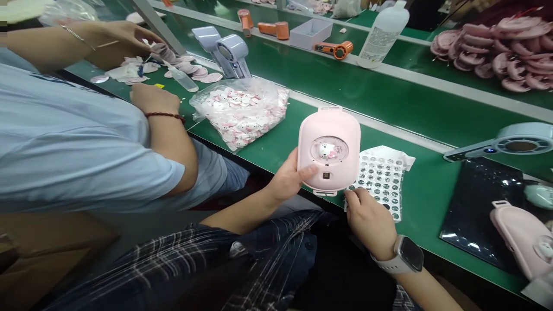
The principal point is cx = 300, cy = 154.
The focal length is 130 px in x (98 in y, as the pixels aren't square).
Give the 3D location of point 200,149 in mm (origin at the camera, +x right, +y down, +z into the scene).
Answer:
(-329, -20, 444)

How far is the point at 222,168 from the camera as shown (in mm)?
463

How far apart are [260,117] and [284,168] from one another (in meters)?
0.207

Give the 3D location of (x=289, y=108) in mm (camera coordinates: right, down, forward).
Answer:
(-34, -190, 427)

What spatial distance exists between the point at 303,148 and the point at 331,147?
4.5 cm

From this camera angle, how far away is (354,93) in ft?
2.249

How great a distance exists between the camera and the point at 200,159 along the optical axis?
41.7 centimetres

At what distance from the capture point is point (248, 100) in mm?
398

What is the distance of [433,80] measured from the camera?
0.535m

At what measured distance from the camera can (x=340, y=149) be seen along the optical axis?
0.202 metres

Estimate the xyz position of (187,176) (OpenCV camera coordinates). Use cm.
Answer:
(-23.9, 6.2, 28.4)

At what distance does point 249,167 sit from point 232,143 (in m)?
0.222

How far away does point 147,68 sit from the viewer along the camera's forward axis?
0.475m

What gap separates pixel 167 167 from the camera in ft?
0.783

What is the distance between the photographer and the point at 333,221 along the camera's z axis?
42.6 cm
